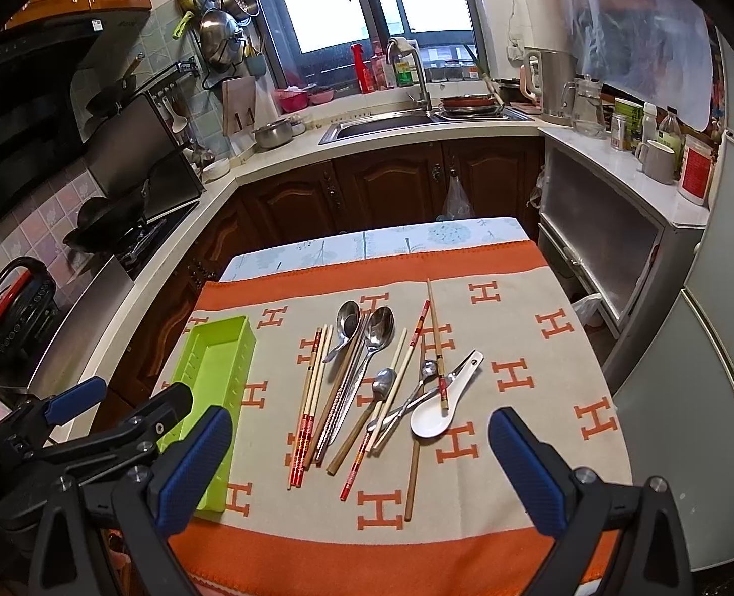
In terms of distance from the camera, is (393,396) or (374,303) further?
(374,303)

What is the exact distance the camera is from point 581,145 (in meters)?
0.648

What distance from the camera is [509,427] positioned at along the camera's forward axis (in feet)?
0.309

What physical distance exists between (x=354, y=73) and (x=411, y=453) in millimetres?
1575

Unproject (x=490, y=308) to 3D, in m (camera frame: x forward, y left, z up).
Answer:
(0.427, -0.181, -0.014)

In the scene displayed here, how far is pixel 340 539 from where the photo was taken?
0.778 ft

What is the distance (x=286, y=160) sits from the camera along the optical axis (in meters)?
0.946

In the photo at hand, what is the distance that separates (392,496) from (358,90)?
5.233ft

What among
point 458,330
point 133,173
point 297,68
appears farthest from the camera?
point 297,68

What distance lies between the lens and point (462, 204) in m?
1.012

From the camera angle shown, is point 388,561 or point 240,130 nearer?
point 388,561

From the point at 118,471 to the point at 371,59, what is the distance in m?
1.612

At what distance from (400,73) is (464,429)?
59.35 inches

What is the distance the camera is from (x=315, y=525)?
0.252 meters

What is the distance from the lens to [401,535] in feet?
0.763

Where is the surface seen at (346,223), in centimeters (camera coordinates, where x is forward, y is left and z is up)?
(110.5, 7.4, 27.5)

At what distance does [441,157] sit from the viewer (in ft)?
3.068

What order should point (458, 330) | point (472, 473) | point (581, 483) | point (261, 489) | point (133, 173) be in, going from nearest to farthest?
point (581, 483) < point (472, 473) < point (261, 489) < point (458, 330) < point (133, 173)

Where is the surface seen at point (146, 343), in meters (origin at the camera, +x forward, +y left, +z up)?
(0.529, 0.471, -0.088)

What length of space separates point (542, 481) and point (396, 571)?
9.62 inches

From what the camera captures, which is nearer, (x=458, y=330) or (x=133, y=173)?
(x=458, y=330)

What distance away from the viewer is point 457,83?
3.865 feet

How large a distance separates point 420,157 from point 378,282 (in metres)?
0.637
